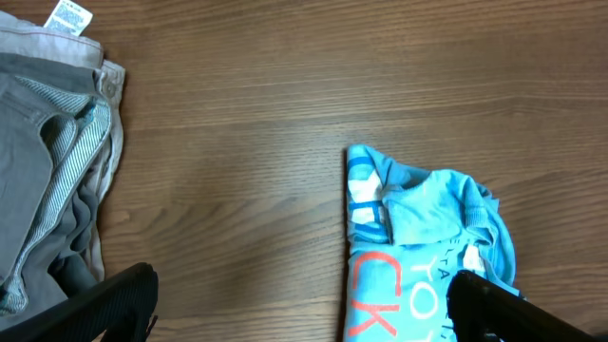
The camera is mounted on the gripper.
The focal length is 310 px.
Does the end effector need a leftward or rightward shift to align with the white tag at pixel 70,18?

Left.

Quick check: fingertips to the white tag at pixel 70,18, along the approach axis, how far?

31.6 centimeters.

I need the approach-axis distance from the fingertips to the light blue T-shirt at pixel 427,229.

17.9 centimeters.

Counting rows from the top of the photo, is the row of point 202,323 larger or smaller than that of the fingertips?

Larger.

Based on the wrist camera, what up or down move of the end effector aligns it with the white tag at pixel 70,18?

7.6 centimeters up.

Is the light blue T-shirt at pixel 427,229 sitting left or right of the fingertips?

Right.

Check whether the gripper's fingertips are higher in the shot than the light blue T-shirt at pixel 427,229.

No.

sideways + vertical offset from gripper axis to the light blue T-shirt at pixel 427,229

12.2 centimeters right; 11.4 centimeters down.

